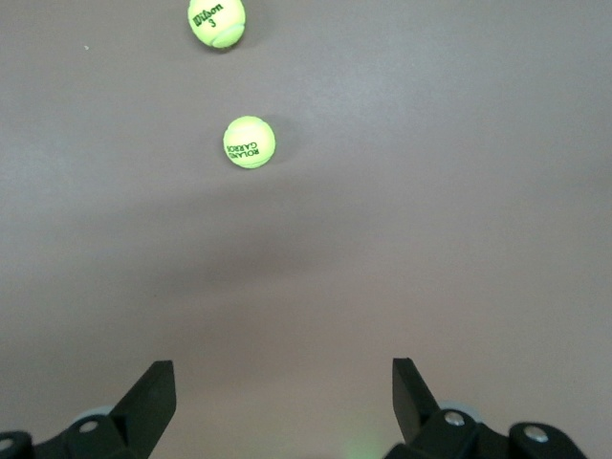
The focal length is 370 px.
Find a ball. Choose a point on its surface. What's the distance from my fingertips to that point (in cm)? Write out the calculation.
Where the fingertips would meet: at (284, 365), depth ≈ 16.4 cm
Ball: at (217, 21), depth ≈ 43.4 cm
Ahead = object depth - fingertip depth = 43.4 - 16.4 = 27.0 cm
Right of the fingertips ≈ -9.7 cm
Down from the fingertips ≈ -30.8 cm
Distance = √(ahead² + right² + down²) = √(27.0² + (-9.7)² + (-30.8)²) = 42.1 cm
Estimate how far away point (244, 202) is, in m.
0.55
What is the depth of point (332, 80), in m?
0.51
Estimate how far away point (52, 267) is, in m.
0.57
